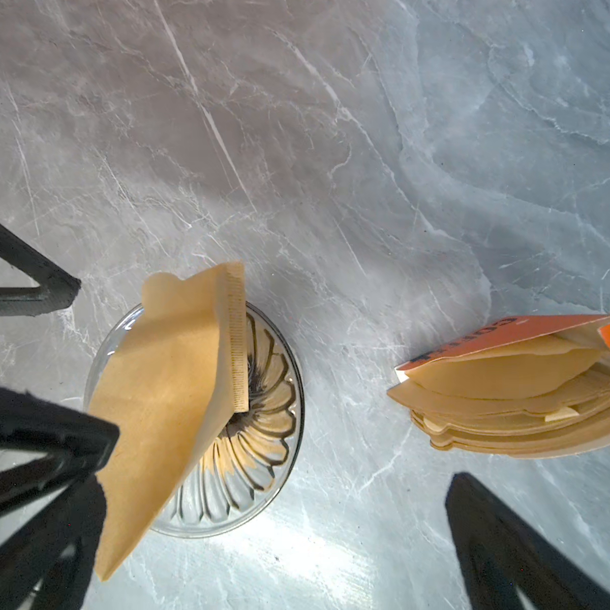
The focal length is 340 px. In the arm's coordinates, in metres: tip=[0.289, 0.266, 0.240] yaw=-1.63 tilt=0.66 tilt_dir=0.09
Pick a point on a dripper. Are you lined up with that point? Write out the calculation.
Dripper: at (267, 417)
Spot straight below the gripper: (293, 436)
Error right in the picture ≈ -0.014 m
Error up in the picture ≈ 0.008 m
Picture right, in the arm's axes = (cos(yaw), sin(yaw)) = (cos(-1.63), sin(-1.63)) = (-0.059, -0.998)
Picture up, in the arm's axes = (-sin(yaw), cos(yaw)) = (0.998, -0.059)
Move = error right × picture right + error up × picture up = -0.014 × (-0.059, -0.998) + 0.008 × (0.998, -0.059) = (0.009, 0.013) m
New position = tip + move = (0.289, 0.266) + (0.009, 0.013) = (0.298, 0.279) m
Length of the move = √(0.009² + 0.013²) = 0.016 m
Lined up (within 0.02 m)? 0.016 < 0.02, so yes
